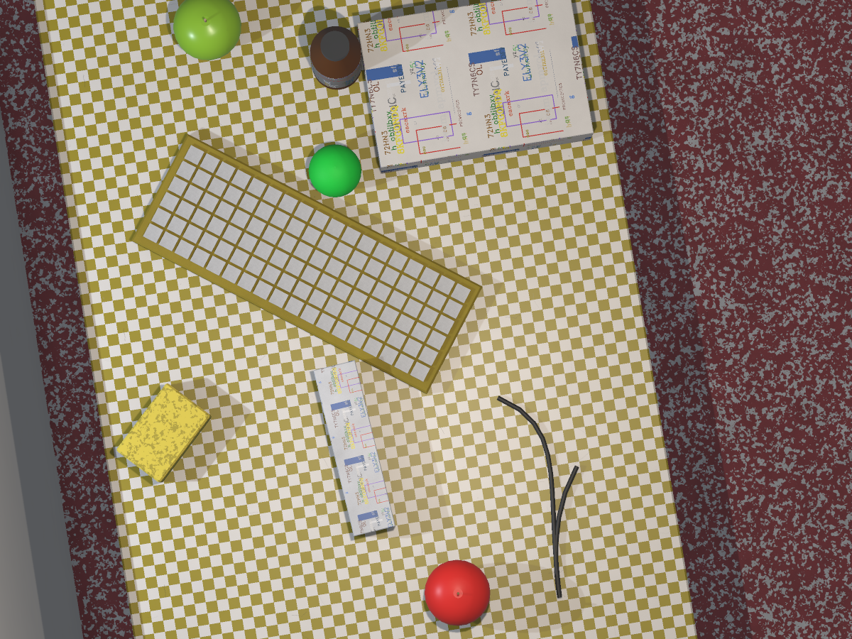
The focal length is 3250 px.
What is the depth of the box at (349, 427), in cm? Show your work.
Actual span ≈ 18.1 cm
Edge pixels: (334, 365), (374, 530)
Span in the image = √((374 − 334)² + (530 − 365)²) = 170 px
Distance from the camera = focal length × actual span / span in the image = 3250 × 18.1 / 170 = 346.0 cm
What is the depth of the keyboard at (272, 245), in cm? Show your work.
Actual span ≈ 35.7 cm
Edge pixels: (159, 187), (454, 340)
Span in the image = √((454 − 159)² + (340 − 187)²) = 332 px
Distance from the camera = focal length × actual span / span in the image = 3250 × 35.7 / 332 = 349.5 cm
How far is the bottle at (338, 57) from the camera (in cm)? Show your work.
Actual span ≈ 5.2 cm
Edge pixels: (311, 57), (361, 57)
Span in the image = 361 − 311 = 50 px
Distance from the camera = focal length × actual span / span in the image = 3250 × 5.2 / 50 = 338.0 cm
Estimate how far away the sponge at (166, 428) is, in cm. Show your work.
Actual span ≈ 9.0 cm
Edge pixels: (138, 467), (189, 399)
Span in the image = √((189 − 138)² + (467 − 399)²) = 85 px
Distance from the camera = focal length × actual span / span in the image = 3250 × 9.0 / 85 = 344.1 cm
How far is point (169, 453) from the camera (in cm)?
346.1
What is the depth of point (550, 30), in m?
3.467
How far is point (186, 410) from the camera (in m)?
3.464
